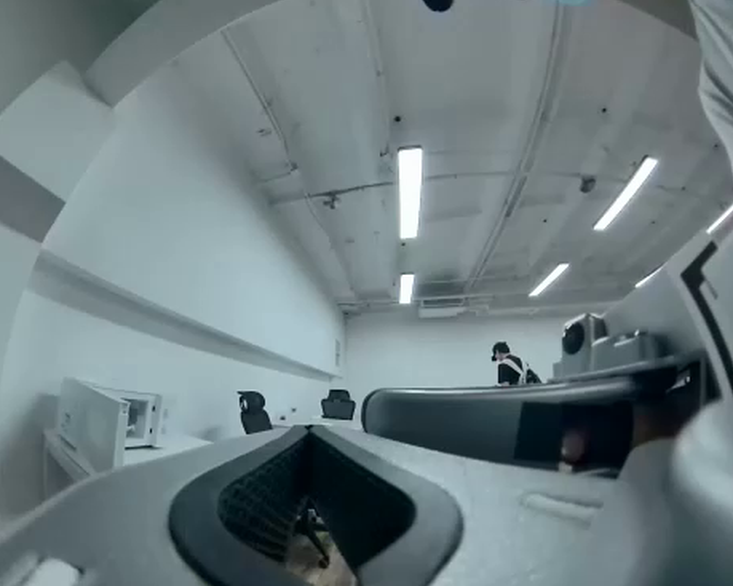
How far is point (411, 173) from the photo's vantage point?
6.605 feet

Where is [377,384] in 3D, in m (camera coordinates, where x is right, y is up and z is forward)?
(0.282, -1.951, 5.015)

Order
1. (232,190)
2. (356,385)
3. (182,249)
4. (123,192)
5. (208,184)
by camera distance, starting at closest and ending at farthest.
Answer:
(123,192) < (182,249) < (208,184) < (232,190) < (356,385)

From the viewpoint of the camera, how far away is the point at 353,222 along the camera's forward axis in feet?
10.722

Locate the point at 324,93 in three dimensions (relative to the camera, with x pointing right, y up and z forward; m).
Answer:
(-0.271, 1.704, 1.716)

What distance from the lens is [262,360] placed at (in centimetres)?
227.4

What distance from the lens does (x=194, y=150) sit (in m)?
1.300

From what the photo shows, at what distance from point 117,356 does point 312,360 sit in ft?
8.631

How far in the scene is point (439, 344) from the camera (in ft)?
17.285

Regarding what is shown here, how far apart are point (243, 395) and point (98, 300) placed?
1109 millimetres

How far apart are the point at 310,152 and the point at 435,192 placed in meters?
1.621

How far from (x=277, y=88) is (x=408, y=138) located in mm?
1338

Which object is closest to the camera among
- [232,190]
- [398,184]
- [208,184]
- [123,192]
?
[123,192]

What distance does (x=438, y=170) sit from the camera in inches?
105.40

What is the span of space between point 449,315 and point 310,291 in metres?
3.171

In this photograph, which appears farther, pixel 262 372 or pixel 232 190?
pixel 262 372

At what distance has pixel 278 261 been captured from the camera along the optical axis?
2.562 metres

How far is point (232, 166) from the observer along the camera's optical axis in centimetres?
177.6

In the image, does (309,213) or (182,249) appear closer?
(182,249)

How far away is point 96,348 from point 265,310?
151.5cm

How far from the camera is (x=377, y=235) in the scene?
11.661ft

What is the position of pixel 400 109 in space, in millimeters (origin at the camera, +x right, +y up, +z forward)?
(379, 1714, 2013)
